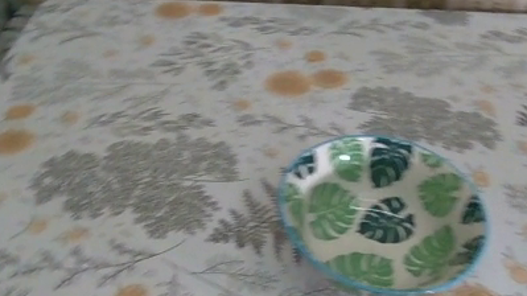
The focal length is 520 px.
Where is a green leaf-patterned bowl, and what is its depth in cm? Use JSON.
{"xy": [379, 210], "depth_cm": 35.6}
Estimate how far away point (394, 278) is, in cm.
32.2
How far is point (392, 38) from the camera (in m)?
0.536
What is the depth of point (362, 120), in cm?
44.4
